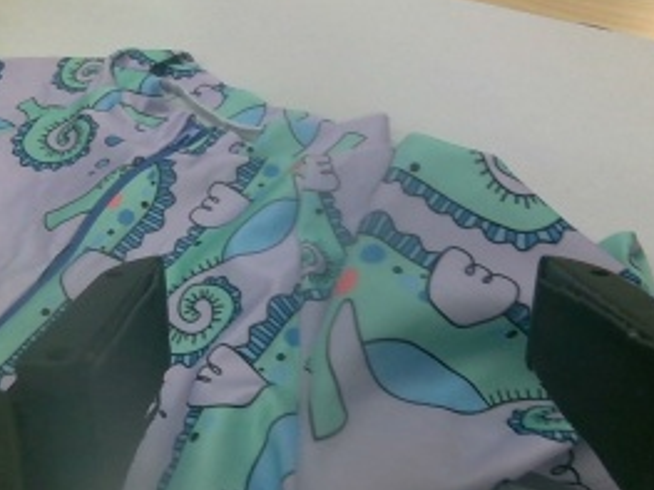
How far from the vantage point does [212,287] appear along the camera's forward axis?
0.187 meters

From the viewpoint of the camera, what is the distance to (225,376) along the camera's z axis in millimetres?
166

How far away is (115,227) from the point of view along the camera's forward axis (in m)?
0.204

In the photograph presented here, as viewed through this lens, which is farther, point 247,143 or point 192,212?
point 247,143

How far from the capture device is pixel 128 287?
0.085 meters

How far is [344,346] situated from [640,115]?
20.0cm

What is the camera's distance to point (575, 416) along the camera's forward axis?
0.280 feet

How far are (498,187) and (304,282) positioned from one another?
2.78 inches

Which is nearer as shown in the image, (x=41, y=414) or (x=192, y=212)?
(x=41, y=414)

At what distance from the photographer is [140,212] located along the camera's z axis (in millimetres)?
208

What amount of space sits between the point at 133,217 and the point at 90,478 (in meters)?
0.153

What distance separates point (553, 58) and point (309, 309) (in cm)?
19.9

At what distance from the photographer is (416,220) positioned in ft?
0.509

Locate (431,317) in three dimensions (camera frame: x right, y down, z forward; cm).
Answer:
(2.7, 1.9, 14.0)

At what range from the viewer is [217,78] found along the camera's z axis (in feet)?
0.930

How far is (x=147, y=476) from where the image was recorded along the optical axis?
0.147 m

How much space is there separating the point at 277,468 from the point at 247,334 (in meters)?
0.048

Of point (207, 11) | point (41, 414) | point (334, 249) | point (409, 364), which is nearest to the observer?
point (41, 414)

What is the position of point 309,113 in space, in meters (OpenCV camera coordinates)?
(-0.009, -0.063, 0.262)

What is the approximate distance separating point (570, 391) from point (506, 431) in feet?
0.187

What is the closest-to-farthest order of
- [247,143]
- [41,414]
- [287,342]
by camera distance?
1. [41,414]
2. [287,342]
3. [247,143]

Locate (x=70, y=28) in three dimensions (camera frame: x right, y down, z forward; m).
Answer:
(-0.157, -0.133, 0.325)

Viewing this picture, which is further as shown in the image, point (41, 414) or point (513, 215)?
point (513, 215)
